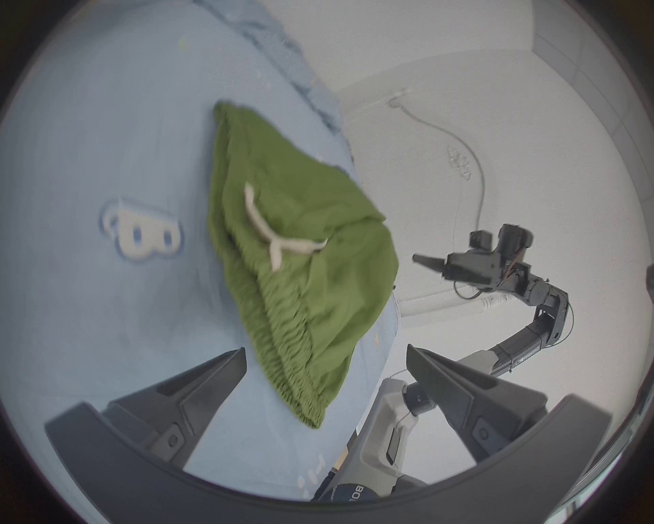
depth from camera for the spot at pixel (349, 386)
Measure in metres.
about 0.230 metres

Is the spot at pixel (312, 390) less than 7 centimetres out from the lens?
no

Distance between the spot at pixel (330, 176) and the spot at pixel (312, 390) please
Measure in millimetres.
about 346 millimetres

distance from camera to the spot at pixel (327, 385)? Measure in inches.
about 6.6 inches

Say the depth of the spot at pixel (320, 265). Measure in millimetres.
about 153 millimetres

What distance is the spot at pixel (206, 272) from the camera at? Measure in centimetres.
about 10.5 centimetres

